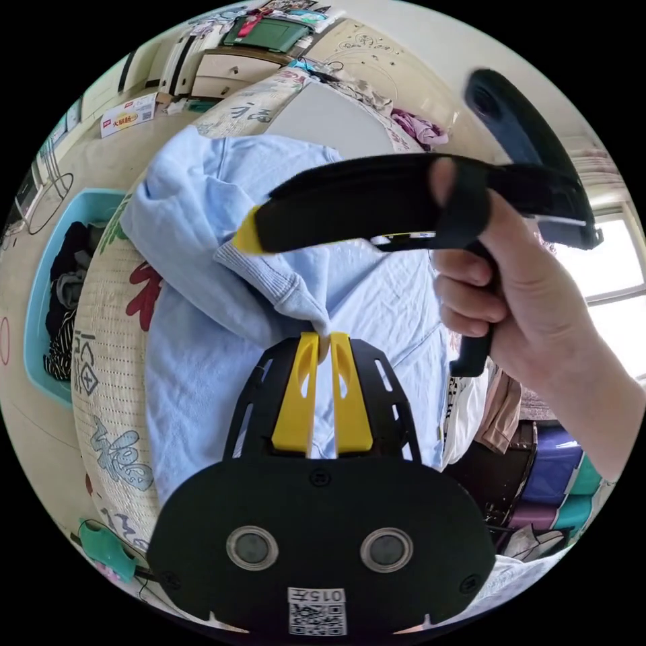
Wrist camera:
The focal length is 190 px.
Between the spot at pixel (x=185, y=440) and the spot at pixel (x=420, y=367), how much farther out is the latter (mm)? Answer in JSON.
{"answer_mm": 215}
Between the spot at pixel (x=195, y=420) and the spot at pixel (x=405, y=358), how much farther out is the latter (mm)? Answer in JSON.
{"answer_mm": 162}
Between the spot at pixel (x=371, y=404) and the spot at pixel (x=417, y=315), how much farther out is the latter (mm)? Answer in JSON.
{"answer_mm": 281}
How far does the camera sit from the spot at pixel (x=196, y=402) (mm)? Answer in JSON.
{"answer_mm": 146}
